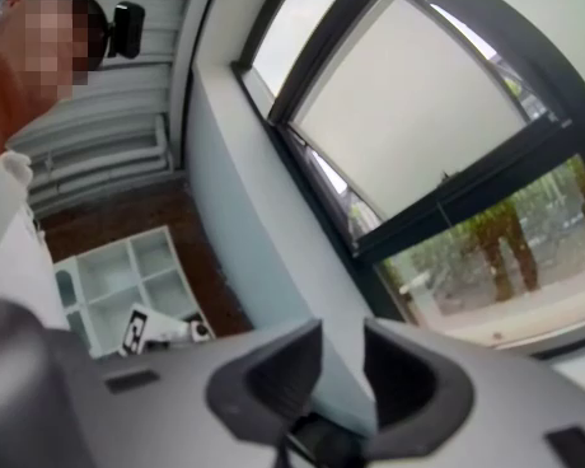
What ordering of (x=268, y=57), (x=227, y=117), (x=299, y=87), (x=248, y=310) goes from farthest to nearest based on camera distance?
(x=248, y=310)
(x=268, y=57)
(x=227, y=117)
(x=299, y=87)

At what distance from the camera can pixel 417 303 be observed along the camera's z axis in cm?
83.7

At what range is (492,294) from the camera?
51.8 cm

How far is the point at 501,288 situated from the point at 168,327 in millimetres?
1034

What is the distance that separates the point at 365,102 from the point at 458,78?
0.396 metres

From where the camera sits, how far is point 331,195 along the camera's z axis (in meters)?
0.904

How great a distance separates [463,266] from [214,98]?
1491mm

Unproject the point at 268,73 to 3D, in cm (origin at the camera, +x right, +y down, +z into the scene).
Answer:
(-21.6, -110.6, 111.2)

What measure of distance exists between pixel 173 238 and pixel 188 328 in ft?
5.629

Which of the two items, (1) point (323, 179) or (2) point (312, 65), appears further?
(1) point (323, 179)

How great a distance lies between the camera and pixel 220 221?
122.7 cm

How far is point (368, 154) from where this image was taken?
0.818 meters

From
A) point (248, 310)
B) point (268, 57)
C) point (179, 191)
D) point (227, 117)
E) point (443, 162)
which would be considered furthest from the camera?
point (179, 191)

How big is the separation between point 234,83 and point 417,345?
1.501 metres

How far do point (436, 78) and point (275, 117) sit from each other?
0.751m

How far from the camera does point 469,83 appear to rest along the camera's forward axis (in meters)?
0.385

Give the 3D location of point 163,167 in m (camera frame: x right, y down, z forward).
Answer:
(-1.197, -0.582, 1.604)

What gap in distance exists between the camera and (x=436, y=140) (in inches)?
22.98

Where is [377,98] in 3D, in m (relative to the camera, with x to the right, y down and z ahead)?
(0.333, -0.580, 0.648)

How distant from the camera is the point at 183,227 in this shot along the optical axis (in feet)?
5.726

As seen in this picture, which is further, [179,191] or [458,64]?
[179,191]

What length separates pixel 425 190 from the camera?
0.725 meters
